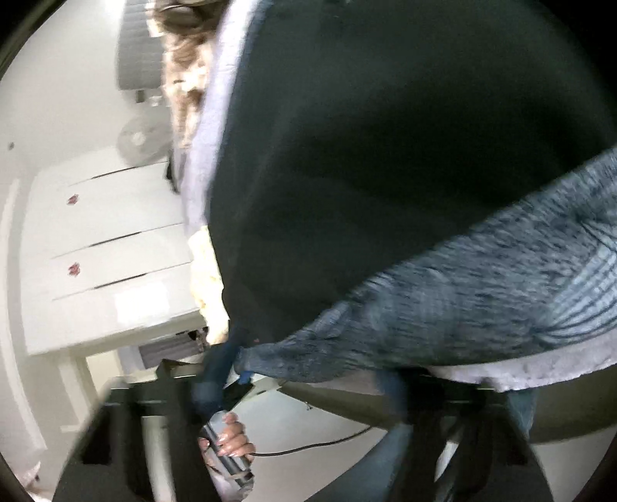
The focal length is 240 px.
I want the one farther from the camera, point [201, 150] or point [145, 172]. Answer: Point [145, 172]
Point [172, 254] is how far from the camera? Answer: 1.72 meters
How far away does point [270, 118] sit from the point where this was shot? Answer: 0.18 meters
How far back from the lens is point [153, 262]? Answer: 1.62 meters
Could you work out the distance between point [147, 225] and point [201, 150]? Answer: 1.60 meters
